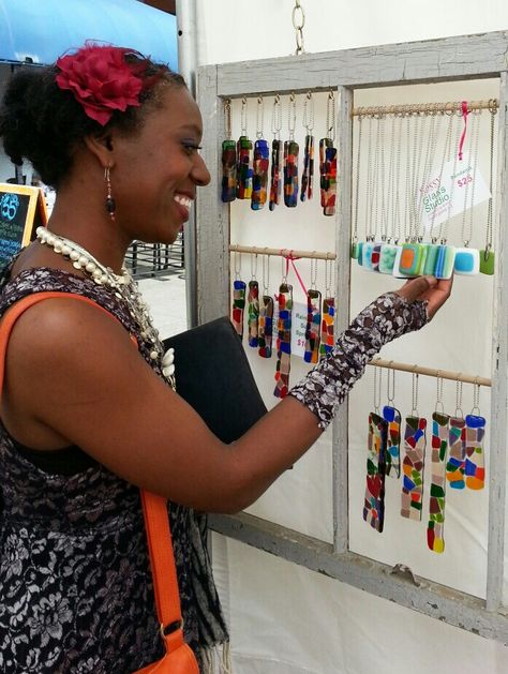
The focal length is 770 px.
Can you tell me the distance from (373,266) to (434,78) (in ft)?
1.01

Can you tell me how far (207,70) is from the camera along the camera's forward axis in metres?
1.48

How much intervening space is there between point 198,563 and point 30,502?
331mm

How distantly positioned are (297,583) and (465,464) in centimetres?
67

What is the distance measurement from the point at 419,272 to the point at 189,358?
39cm

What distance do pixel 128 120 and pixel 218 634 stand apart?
807mm

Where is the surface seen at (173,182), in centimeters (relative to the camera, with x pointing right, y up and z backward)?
(-10, 20, -99)

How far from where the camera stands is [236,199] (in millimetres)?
1657

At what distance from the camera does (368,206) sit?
1.49 m

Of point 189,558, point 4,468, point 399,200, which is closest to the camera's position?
point 4,468

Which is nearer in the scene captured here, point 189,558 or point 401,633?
point 189,558

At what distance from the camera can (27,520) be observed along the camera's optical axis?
101 cm

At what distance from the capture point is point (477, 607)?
1272mm

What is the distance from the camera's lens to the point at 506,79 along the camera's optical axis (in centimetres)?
110

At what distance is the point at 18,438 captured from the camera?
0.94 m

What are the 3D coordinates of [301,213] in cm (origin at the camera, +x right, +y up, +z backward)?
(10, 25, -158)

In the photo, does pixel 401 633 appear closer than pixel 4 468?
No

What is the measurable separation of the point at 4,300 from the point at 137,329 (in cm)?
18

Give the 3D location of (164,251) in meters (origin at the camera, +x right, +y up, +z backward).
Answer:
(-0.88, 0.85, -7.58)

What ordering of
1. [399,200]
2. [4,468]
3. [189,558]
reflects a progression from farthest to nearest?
[399,200]
[189,558]
[4,468]

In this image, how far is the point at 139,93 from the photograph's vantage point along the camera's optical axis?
964 mm

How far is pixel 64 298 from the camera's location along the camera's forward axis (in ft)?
2.89

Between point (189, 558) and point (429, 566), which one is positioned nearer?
point (189, 558)
